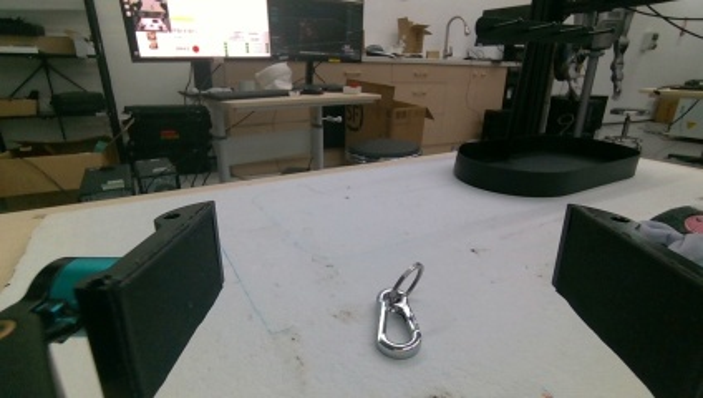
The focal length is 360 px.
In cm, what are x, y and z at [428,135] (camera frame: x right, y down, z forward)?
(66.7, -55.5, 313.1)

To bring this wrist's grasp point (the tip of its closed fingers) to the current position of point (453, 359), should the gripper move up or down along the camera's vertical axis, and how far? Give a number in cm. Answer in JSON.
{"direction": "down", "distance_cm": 7.3}

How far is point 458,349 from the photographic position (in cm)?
18.7

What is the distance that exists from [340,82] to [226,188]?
231.5 centimetres

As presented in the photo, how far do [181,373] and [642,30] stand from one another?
4.93 m

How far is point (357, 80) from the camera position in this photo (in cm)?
263.8

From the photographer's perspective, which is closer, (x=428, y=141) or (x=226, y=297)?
(x=226, y=297)

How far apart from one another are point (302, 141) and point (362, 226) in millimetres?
2068

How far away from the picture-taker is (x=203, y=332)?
195 mm

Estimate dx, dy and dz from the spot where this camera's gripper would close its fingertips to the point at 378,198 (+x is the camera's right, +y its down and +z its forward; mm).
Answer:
(20, -8, 284)

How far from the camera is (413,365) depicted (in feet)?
0.58

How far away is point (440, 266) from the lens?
26.4cm

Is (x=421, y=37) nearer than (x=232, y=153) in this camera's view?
No

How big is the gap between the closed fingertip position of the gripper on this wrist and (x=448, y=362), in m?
0.10

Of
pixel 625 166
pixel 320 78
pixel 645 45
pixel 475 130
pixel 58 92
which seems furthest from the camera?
pixel 645 45

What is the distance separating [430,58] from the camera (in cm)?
293.8

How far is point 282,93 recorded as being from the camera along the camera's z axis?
67.48 inches

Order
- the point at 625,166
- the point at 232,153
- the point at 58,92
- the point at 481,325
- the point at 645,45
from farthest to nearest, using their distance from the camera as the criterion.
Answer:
the point at 645,45, the point at 58,92, the point at 232,153, the point at 625,166, the point at 481,325

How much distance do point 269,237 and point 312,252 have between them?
0.05 metres

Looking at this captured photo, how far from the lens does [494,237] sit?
0.31 meters

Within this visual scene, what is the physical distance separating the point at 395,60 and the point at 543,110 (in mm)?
2405

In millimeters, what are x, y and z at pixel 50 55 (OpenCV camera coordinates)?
(-2009, -957, 2383)

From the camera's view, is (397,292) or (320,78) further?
(320,78)

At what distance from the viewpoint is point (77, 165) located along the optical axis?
213.7cm

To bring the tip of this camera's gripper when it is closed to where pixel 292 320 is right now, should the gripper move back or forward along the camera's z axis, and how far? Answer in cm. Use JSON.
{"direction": "forward", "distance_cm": 9.3}

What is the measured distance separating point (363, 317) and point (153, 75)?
3.03 meters

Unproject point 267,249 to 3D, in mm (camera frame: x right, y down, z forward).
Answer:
(-66, 40, 285)
